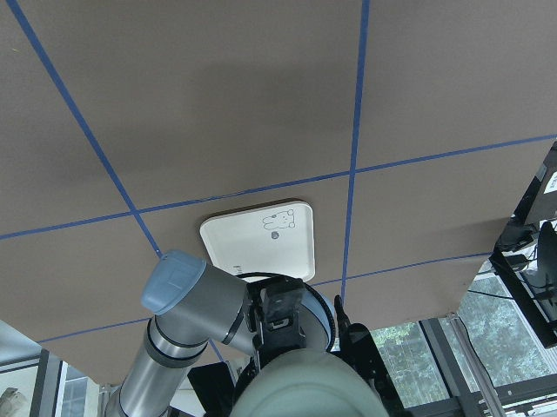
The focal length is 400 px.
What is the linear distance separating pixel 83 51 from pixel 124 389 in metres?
0.43

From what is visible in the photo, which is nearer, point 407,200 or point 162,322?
point 162,322

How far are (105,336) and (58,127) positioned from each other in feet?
2.25

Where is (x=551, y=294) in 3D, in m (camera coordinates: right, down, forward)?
(0.724, 0.223, 1.068)

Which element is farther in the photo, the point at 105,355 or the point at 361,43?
the point at 105,355

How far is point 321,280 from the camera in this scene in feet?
3.37

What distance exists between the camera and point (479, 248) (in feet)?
3.40

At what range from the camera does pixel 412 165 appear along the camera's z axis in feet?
2.46

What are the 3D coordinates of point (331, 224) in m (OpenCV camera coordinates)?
(0.111, 0.030, 0.848)

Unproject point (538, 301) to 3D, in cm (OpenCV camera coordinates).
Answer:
(75.1, 26.3, 116.3)

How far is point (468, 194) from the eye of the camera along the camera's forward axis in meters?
0.84

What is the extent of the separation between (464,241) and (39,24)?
0.95 m

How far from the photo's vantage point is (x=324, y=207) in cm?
80.0

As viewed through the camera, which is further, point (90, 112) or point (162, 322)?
point (90, 112)

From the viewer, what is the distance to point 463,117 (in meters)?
0.68

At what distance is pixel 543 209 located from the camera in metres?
1.02

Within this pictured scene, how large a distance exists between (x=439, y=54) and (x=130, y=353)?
1.08 meters

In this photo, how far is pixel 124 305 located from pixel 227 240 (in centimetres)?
33.2

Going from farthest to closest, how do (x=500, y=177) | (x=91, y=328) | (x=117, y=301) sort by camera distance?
(x=91, y=328) → (x=117, y=301) → (x=500, y=177)

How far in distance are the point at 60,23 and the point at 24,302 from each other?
663mm

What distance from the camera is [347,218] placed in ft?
2.76

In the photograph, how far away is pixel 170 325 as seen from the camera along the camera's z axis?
0.46 meters

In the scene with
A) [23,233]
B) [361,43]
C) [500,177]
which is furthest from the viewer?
[500,177]
